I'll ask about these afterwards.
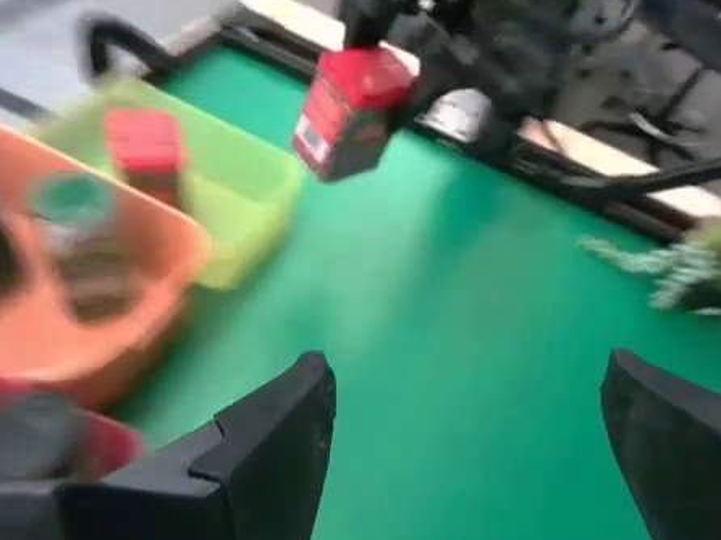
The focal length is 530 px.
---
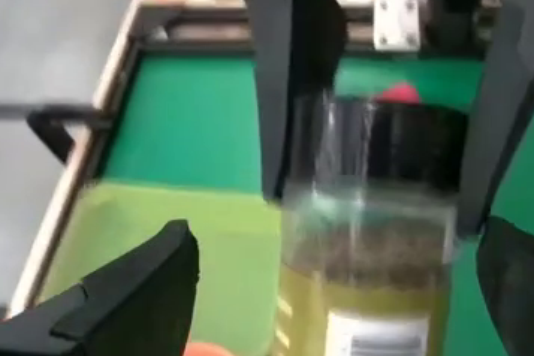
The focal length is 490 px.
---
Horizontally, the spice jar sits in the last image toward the right.
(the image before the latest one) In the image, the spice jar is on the left.
